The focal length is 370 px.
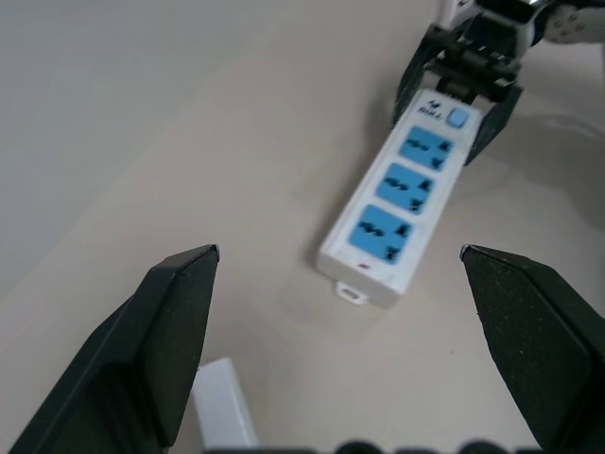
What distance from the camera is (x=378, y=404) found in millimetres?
215

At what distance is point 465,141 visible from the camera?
10.86 inches

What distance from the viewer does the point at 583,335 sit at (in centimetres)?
6.1

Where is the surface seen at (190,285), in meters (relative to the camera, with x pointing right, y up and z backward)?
(-0.024, -0.012, -0.080)

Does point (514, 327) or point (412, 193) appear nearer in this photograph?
point (514, 327)

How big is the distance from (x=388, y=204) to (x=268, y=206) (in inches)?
3.67

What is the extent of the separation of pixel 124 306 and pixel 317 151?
0.269 meters

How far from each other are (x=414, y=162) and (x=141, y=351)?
0.791 feet

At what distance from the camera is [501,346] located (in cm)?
8.5

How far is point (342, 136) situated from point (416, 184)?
10.2 cm

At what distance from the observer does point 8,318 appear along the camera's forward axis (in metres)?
0.237

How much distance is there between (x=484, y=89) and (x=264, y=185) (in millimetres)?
190

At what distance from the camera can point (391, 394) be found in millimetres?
218

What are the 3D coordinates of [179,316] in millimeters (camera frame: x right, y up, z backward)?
(-24, -17, -73)

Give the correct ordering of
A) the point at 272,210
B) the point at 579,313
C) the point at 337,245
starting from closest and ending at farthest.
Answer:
the point at 579,313, the point at 337,245, the point at 272,210

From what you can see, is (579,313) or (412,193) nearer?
(579,313)

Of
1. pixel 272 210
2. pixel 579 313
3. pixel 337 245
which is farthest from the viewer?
pixel 272 210

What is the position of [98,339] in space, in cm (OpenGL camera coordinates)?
(-3.4, -1.9, -6.2)

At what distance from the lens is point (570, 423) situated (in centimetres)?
6.3

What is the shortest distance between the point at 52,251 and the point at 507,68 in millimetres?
363

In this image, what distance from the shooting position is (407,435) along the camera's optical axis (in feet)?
0.677

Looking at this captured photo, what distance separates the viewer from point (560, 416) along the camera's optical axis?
6.5 cm

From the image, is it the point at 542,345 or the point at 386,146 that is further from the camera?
the point at 386,146
